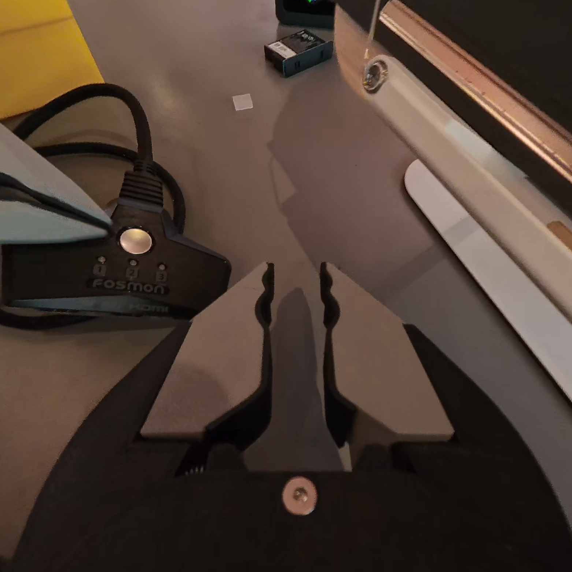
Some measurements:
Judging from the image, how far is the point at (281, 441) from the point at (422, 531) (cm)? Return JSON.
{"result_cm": 11.2}
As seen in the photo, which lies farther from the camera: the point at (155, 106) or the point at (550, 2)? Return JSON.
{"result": "point at (155, 106)"}
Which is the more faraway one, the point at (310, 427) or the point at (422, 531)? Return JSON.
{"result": "point at (310, 427)"}
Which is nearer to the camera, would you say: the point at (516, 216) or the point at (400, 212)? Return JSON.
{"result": "point at (516, 216)"}
